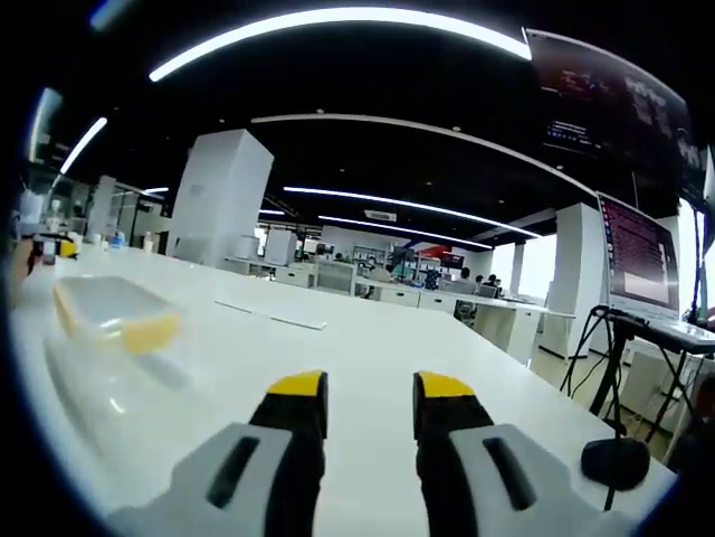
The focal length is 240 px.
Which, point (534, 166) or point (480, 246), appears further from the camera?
point (480, 246)

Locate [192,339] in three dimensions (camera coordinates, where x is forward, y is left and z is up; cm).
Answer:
(27.2, 26.9, -10.3)

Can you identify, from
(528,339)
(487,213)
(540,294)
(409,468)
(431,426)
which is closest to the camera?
(431,426)

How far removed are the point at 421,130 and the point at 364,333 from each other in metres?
2.835

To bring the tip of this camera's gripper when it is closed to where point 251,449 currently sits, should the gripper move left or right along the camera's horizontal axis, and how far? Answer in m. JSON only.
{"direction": "left", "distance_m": 0.047}

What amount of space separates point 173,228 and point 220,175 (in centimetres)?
116.9

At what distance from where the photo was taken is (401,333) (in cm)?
58.1

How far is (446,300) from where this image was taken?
7.795 ft

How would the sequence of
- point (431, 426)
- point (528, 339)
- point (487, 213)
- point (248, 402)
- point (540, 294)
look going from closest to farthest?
1. point (431, 426)
2. point (248, 402)
3. point (528, 339)
4. point (540, 294)
5. point (487, 213)

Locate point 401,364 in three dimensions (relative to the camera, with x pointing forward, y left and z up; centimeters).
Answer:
(37.4, -5.3, -15.5)

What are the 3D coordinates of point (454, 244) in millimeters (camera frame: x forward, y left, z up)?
(4725, -1770, 577)

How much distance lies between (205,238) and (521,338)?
4245 millimetres

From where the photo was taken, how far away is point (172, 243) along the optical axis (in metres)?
2.653

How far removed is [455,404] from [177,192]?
4.358 m

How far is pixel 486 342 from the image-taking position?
57.8cm

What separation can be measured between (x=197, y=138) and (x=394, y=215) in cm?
413.2

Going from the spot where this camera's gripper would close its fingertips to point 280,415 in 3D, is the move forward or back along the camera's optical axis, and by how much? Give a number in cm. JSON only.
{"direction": "back", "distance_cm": 6.1}

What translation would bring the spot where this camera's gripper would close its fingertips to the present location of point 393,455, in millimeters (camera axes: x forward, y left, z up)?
(23, -8, -97)

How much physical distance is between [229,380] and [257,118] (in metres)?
3.519

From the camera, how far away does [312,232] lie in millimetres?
4723

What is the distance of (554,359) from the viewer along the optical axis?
8.088ft

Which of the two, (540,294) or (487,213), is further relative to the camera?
(487,213)

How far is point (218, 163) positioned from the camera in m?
2.626

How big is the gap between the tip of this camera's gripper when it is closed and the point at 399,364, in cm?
26.7

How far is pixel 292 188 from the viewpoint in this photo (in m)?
4.783

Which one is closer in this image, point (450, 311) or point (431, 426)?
point (431, 426)

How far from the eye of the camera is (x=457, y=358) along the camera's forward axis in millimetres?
431
